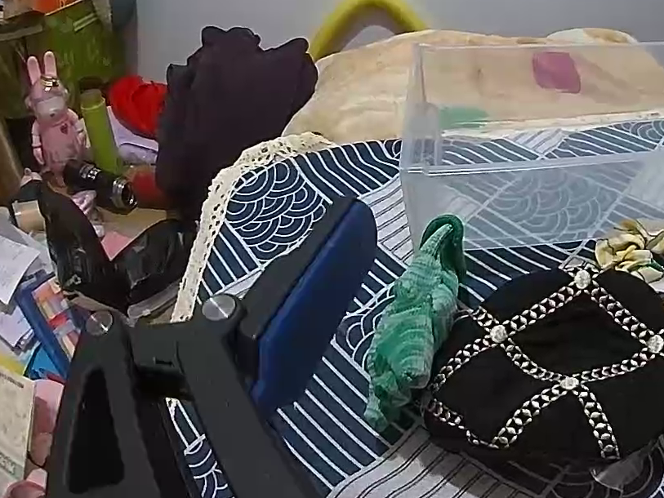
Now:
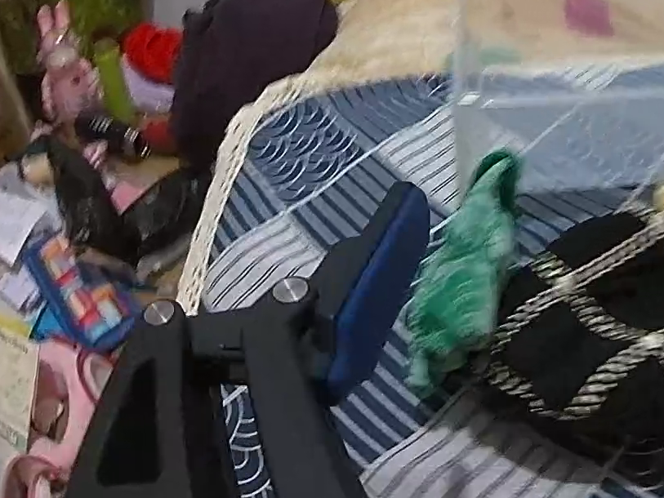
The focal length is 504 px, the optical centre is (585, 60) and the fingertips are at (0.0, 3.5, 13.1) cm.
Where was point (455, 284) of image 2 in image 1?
[400, 332]
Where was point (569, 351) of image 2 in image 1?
[499, 390]
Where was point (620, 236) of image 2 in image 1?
[548, 290]
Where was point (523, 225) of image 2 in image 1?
[467, 281]
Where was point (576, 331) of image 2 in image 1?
[505, 373]
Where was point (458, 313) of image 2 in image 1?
[401, 356]
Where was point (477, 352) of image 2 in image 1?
[420, 390]
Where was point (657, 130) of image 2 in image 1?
[601, 191]
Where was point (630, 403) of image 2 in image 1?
[553, 436]
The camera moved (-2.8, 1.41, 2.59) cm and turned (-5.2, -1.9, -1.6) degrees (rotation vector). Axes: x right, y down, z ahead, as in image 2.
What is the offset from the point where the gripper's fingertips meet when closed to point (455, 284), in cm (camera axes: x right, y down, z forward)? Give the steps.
In image 1: (400, 332)
Lens distortion: too large to triangulate
Estimated depth ≈ 16.8 cm
Right of the camera ≈ -4.8 cm
Down from the camera ≈ 8.3 cm
From the fingertips = (right, down, depth) − fingertips = (-4.8, 8.3, 16.8) − (0.0, 3.5, 13.1) = (-4.8, 4.8, 3.7) cm
Between the fingers? no
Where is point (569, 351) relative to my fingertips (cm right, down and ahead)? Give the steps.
In image 1: (499, 390)
Lens distortion: too large to triangulate
Estimated depth ≈ 16.0 cm
Right of the camera ≈ -0.6 cm
Down from the camera ≈ 10.5 cm
From the fingertips = (right, down, depth) − fingertips = (-0.6, 10.5, 16.0) − (0.0, 3.5, 13.1) = (-0.6, 7.0, 2.9) cm
Between the fingers? no
